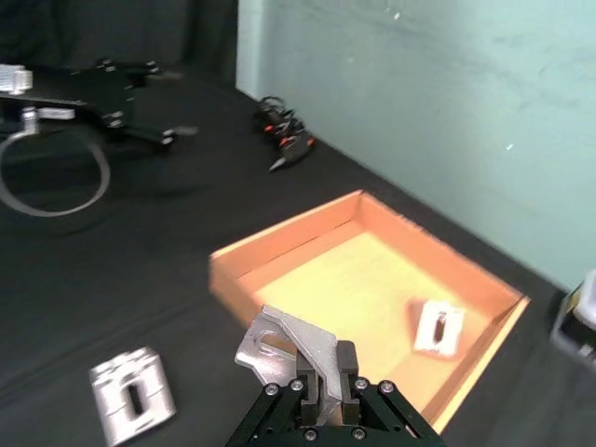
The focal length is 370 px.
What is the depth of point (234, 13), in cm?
91.1
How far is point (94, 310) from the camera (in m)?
0.280
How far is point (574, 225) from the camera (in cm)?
62.9
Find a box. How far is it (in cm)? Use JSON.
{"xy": [348, 265], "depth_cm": 37.7}
